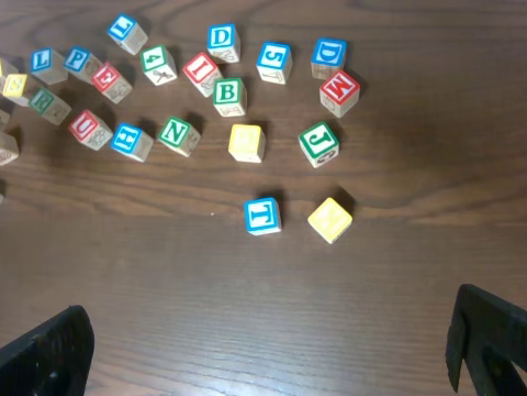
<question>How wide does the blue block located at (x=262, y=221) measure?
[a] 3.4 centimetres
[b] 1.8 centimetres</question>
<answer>[a] 3.4 centimetres</answer>
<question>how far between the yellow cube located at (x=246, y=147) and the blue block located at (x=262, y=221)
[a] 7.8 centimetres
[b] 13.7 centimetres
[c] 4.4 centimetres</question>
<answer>[a] 7.8 centimetres</answer>
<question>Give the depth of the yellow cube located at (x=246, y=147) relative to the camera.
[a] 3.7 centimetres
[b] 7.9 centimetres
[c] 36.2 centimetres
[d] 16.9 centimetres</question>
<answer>[c] 36.2 centimetres</answer>
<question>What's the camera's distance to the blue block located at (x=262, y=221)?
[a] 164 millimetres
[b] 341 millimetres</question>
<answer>[b] 341 millimetres</answer>
